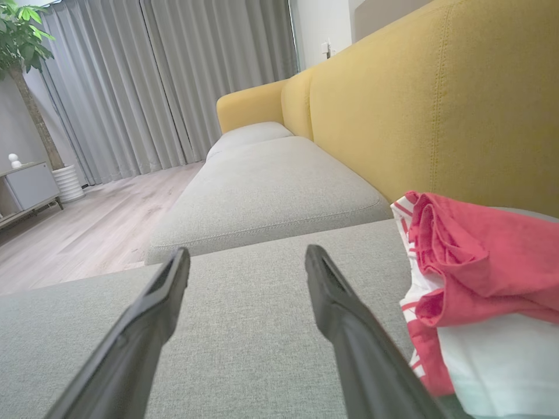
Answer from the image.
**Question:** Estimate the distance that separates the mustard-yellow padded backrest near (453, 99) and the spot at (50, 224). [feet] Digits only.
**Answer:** 9.2

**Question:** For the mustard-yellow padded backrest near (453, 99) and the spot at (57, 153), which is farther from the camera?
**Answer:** spot at (57, 153)

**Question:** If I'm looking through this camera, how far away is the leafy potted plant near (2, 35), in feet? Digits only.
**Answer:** 7.4

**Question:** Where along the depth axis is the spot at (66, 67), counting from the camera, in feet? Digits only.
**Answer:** 10.3

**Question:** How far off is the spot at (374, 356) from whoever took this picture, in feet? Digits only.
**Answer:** 0.2

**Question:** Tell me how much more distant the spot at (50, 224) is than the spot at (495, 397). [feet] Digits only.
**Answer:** 6.7

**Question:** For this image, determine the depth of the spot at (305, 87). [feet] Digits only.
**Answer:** 5.2

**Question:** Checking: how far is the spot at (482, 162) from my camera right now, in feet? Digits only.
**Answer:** 1.7

